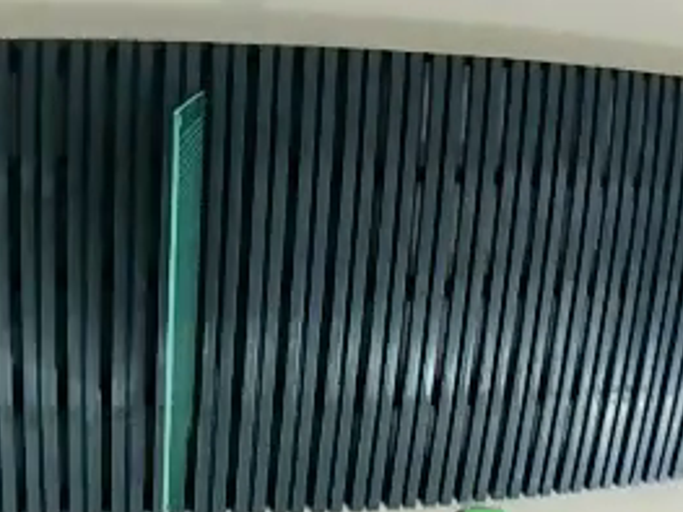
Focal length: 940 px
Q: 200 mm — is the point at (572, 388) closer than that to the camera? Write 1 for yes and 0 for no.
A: 0
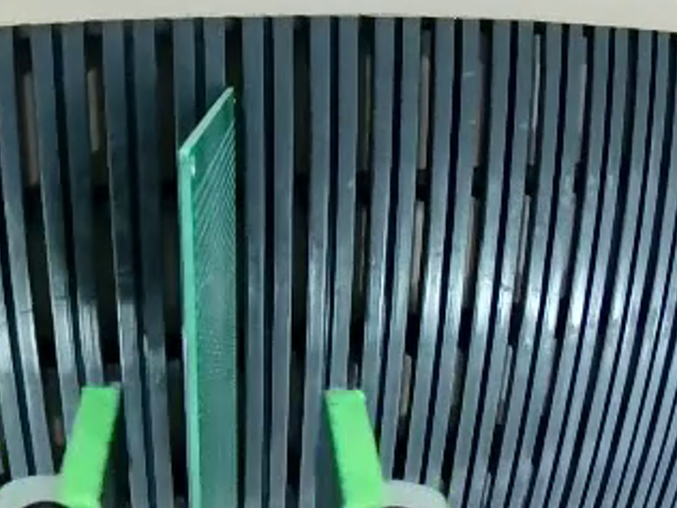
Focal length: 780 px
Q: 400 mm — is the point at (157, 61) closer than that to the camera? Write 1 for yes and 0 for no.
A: 1
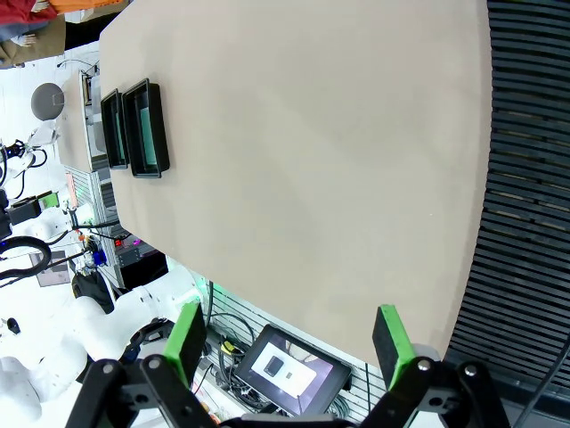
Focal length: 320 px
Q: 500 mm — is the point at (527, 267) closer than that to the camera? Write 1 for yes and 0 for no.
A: 1
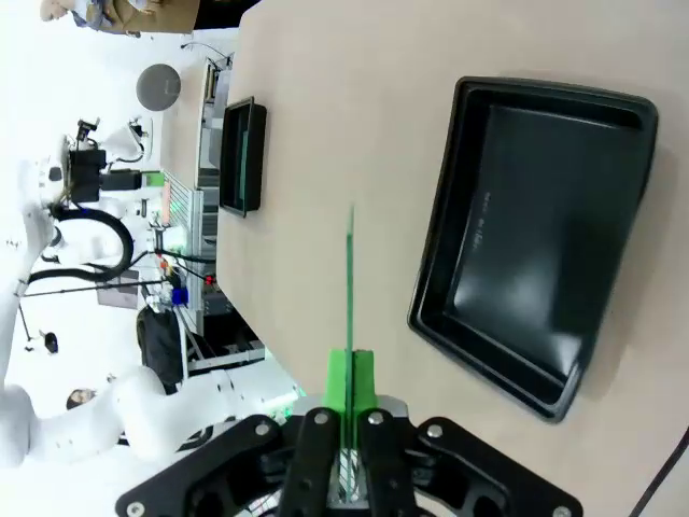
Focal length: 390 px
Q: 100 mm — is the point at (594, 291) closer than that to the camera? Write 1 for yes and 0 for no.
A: 0
